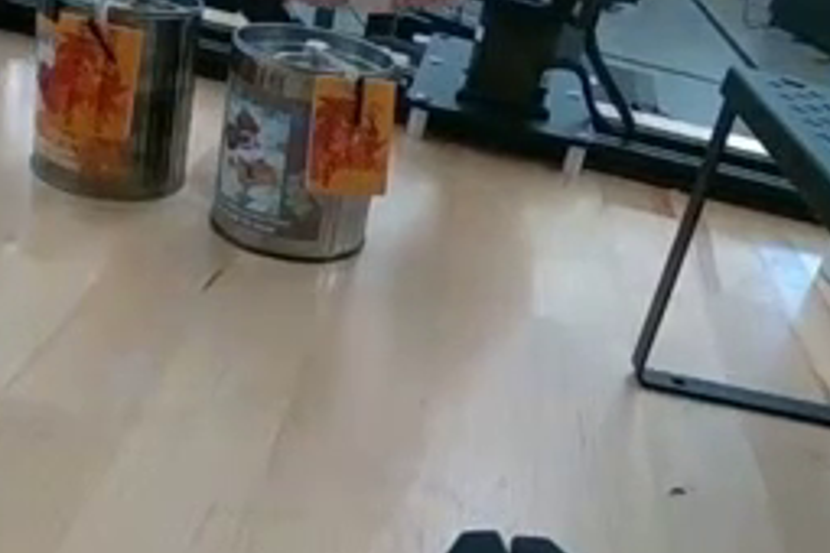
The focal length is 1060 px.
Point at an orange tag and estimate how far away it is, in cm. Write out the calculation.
Location: (349, 102)
Edge pixels: (346, 193), (355, 79)
Size in the image = sqrt((355 - 346)^2 + (193 - 79)^2) = 114 px
True size: about 4.9 cm
Depth = focal length * true size / size in the image = 1060 * 4.9 / 114 = 45.6 cm
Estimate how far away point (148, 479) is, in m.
0.33
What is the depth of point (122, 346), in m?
0.40
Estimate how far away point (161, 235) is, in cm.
48.6
